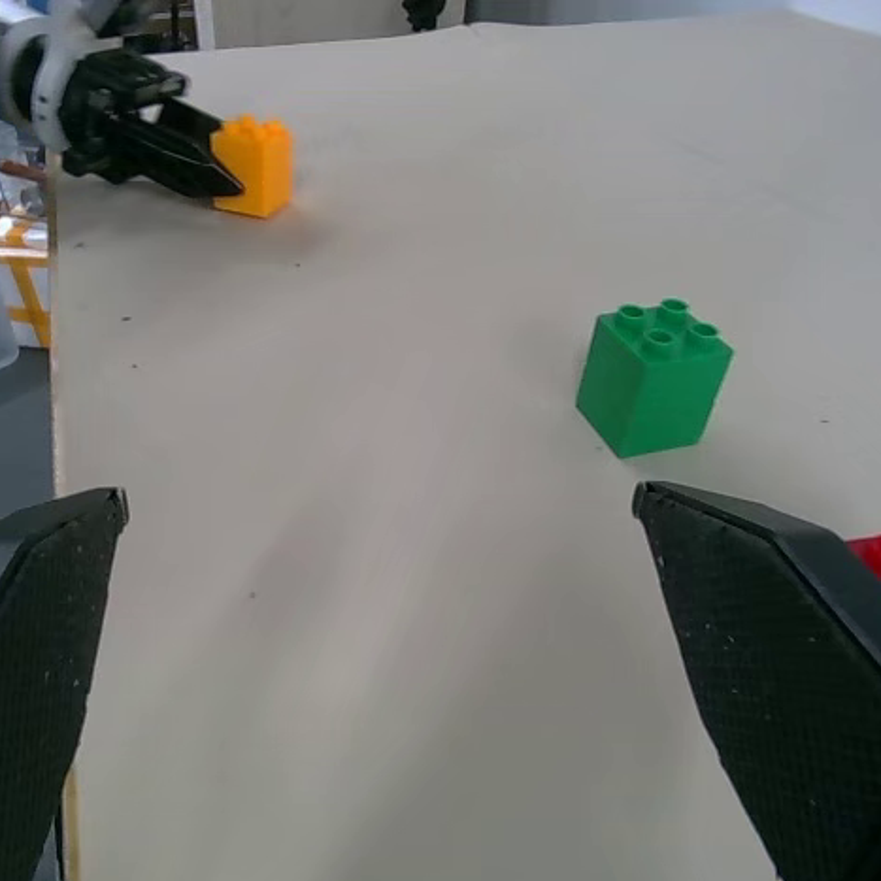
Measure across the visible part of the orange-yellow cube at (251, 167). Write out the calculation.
Physical size ≈ 4.6 cm
Edge pixels: (251, 117), (251, 214)
Size in pixels = 214 - 117 = 97 px
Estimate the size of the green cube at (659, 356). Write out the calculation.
Physical size ≈ 5.2 cm
Edge pixels: (634, 454), (674, 301)
Size in pixels = sqrt((674 - 634)^2 + (454 - 301)^2) = 158 px
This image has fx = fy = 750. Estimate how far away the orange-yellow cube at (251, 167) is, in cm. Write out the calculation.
Distance from the camera = focal length * physical size / size in pixels = 750 * 4.6 / 97 = 35.6 cm
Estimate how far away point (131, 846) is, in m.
0.151
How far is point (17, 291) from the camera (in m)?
1.324
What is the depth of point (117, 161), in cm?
39.4
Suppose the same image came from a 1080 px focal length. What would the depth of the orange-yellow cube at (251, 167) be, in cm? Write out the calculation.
Distance from the camera = focal length * physical size / size in pixels = 1080 * 4.6 / 97 = 51.2 cm
